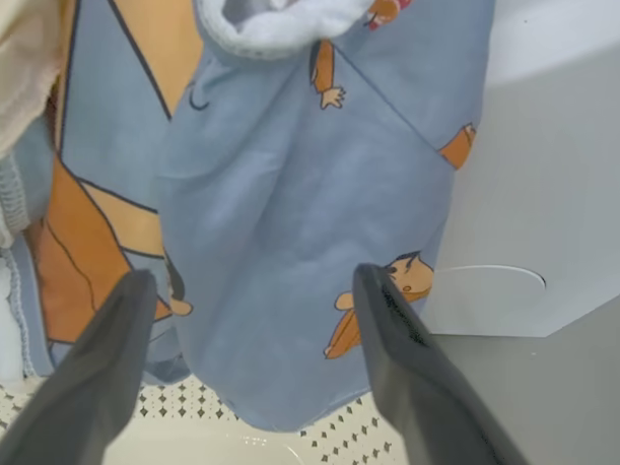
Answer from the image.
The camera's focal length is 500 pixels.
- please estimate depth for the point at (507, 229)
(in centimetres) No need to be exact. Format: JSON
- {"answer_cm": 26}
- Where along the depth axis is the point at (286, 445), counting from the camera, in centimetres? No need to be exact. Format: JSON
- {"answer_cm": 32}
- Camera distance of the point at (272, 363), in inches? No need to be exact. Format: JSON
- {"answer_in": 7}
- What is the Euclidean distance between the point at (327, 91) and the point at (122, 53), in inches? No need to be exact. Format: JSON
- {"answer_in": 2}
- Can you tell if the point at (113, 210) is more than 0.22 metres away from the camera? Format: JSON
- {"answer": false}
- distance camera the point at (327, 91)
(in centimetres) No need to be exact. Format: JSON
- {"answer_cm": 13}
